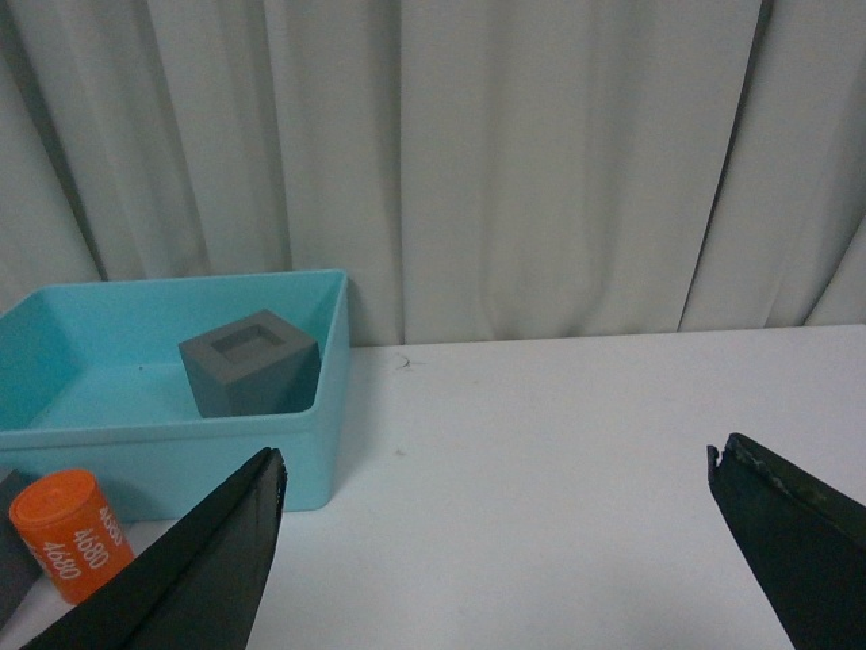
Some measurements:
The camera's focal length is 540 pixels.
Moving the orange cylinder over to the square-recess cube at x=251, y=366 requires a horizontal shift in the frame to the right.
Sliding the orange cylinder over to the square-recess cube at x=251, y=366 would move it in the image in this vertical direction: up.
